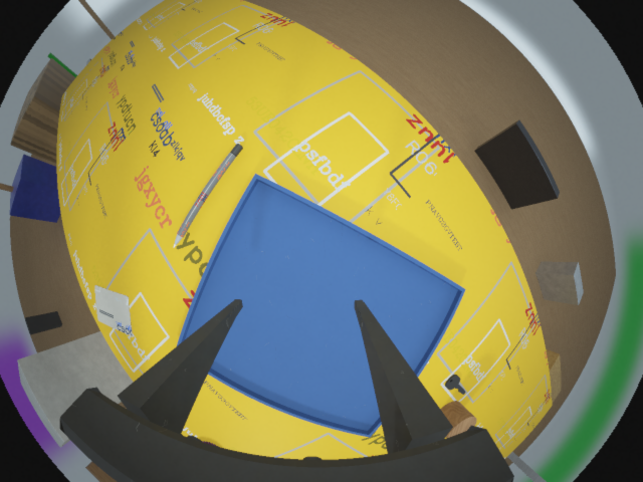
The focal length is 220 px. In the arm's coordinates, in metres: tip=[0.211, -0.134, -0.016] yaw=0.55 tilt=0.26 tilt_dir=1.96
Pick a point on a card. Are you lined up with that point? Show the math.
Card: at (114, 309)
Going straight down, the gripper lands at: (298, 298)
Gap right in the picture ≈ -0.256 m
Gap up in the picture ≈ -0.035 m
Picture right, in the arm's axes = (cos(yaw), sin(yaw)) = (cos(0.55), sin(0.55)) = (0.853, 0.523)
Picture up, in the arm's axes = (-sin(yaw), cos(yaw)) = (-0.523, 0.853)
Move = gap right × picture right + gap up × picture up = -0.256 × (0.853, 0.523) + (-0.035) × (-0.523, 0.853) = (-0.200, -0.164) m
Goal = tip + move = (0.211, -0.134) + (-0.200, -0.164) = (0.011, -0.298) m
Distance to move = √((-0.200)² + (-0.164)²) = 0.259 m
Lined up (within 0.02 m)? 0.259 ≥ 0.02, so no
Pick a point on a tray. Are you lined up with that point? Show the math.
Tray: at (311, 308)
Going straight down, the gripper lands at: (298, 298)
Gap right in the picture ≈ 0.011 m
Gap up in the picture ≈ -0.010 m
Picture right, in the arm's axes = (cos(yaw), sin(yaw)) = (cos(0.55), sin(0.55)) = (0.853, 0.523)
Picture up, in the arm's axes = (-sin(yaw), cos(yaw)) = (-0.523, 0.853)
Move = gap right × picture right + gap up × picture up = 0.011 × (0.853, 0.523) + (-0.010) × (-0.523, 0.853) = (0.015, -0.003) m
Goal = tip + move = (0.211, -0.134) + (0.015, -0.003) = (0.226, -0.137) m
Distance to move = √(0.015² + (-0.003)²) = 0.015 m
Lined up (within 0.02 m)? 0.015 < 0.02, so yes
